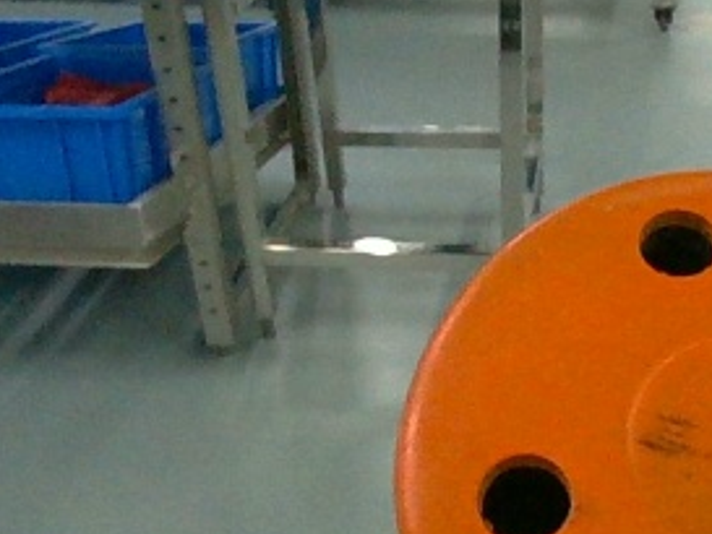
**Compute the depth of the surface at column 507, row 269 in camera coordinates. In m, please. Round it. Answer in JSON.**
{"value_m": 0.07}

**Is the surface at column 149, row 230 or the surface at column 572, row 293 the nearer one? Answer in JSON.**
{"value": "surface at column 572, row 293"}

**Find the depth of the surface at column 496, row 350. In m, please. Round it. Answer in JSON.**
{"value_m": 0.07}

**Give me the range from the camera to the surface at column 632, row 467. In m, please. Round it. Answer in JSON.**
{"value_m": 0.06}

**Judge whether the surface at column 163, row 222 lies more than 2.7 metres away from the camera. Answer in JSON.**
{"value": false}

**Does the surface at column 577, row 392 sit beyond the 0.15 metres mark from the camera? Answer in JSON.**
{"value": false}

